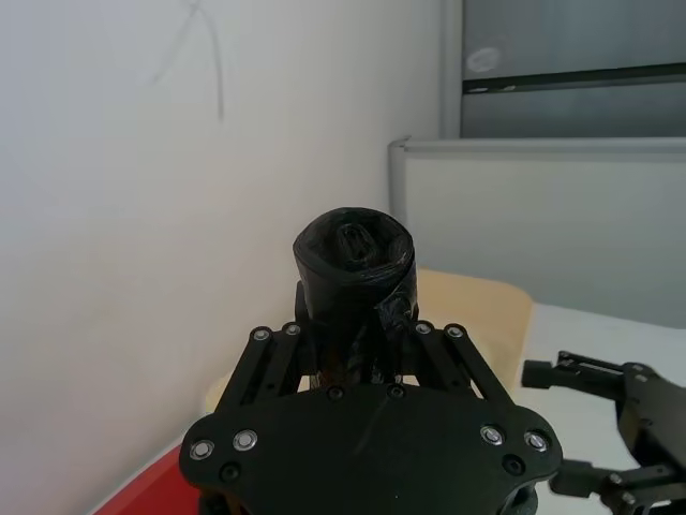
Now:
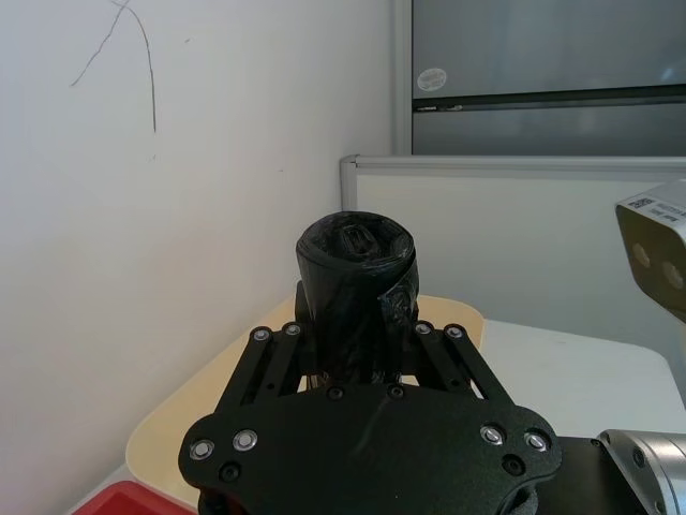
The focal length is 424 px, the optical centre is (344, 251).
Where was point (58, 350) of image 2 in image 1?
[138, 317]
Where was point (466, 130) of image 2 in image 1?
[519, 111]
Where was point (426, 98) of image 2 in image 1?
[477, 79]
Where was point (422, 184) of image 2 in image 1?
[472, 167]
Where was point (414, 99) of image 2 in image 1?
[464, 80]
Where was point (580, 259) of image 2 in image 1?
[637, 244]
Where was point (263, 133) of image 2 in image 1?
[316, 118]
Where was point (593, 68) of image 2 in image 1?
[661, 41]
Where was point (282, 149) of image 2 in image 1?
[334, 133]
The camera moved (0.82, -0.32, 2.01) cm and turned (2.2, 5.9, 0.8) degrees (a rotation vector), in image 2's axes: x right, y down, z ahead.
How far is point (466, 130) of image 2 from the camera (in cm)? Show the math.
Same point in image 1: (519, 111)
Lens distortion: small
With the camera's turn undone = (519, 111) rotated by (-2.2, -5.9, -0.8) degrees = (466, 131)
Shift in y = 131 - 130 = 1 px, too small to triangulate
Depth by eye ≈ 101.7 cm
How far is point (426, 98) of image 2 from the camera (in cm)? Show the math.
Same point in image 1: (477, 79)
Lens distortion: small
With the camera's turn undone = (477, 79) rotated by (-2.2, -5.9, -0.8) degrees = (427, 100)
Shift in y = 100 - 98 = 2 px, too small to triangulate
Depth by eye ≈ 102.3 cm
